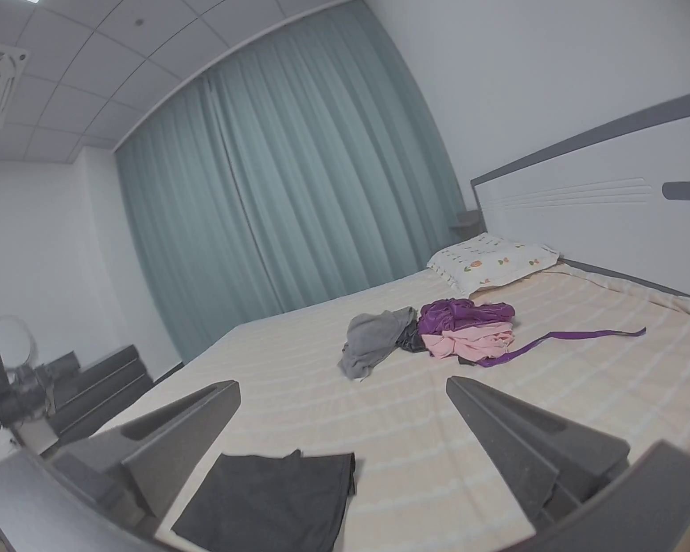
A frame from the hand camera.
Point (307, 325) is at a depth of 122 cm.
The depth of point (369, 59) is 144 cm.
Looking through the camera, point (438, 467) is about 29 cm away.
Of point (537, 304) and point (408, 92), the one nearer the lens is point (537, 304).
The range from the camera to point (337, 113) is 158 cm.
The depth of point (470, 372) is 47 cm.
